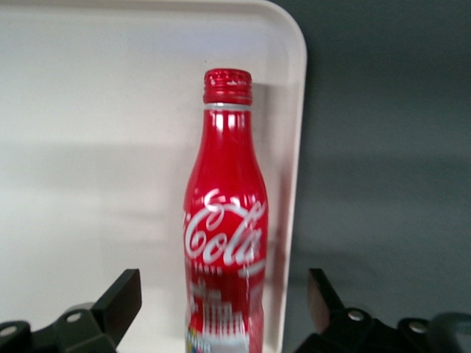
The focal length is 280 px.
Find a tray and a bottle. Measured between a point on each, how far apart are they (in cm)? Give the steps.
Tray: at (101, 76), depth ≈ 19.2 cm
Bottle: at (226, 204), depth ≈ 15.0 cm
Gap in the image plane ≈ 12.0 cm
Depth gap = 19.2 - 15.0 = 4.2 cm
Total distance = sqrt(gap in the image plane^2 + depth gap^2) = sqrt(12.0^2 + 4.2^2) = 12.7 cm
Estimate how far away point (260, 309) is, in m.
0.179
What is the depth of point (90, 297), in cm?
21.9
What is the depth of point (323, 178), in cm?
19.5
